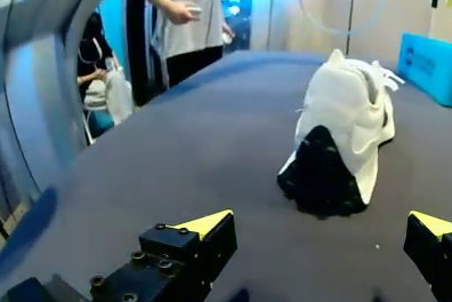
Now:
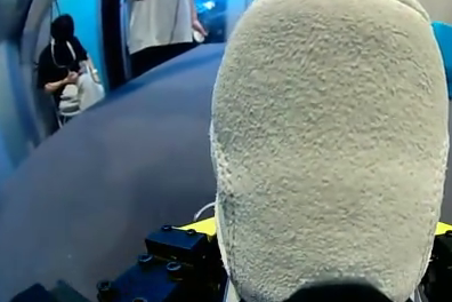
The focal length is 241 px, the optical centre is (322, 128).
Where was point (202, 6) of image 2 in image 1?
[228, 11]
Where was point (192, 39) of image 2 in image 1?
[222, 42]
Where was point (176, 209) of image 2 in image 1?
[273, 177]
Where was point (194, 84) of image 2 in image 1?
[248, 88]
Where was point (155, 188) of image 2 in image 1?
[250, 164]
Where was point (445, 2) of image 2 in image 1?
out of view
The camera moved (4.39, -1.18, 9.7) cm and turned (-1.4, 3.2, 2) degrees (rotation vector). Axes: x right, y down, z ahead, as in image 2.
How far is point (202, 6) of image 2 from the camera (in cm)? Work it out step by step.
Match in image 1: (228, 11)
Lens distortion: too large to triangulate
Estimated depth ~ 179.1 cm
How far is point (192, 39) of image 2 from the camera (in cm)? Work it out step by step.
Match in image 1: (222, 42)
Lens distortion: too large to triangulate
Estimated depth ~ 105.2 cm
